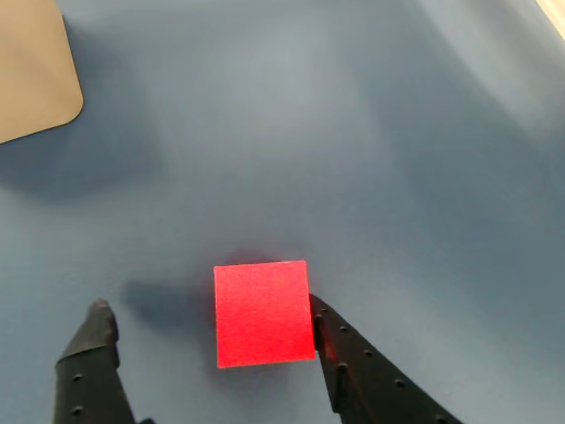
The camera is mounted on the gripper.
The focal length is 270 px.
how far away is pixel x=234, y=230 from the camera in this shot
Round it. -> 14 centimeters
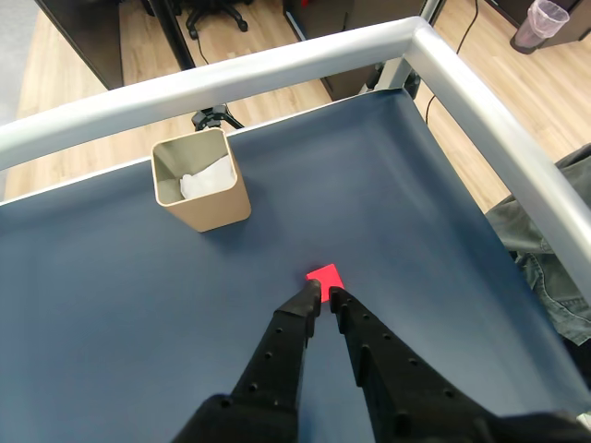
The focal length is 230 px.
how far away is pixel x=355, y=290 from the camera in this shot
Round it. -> 21 centimeters
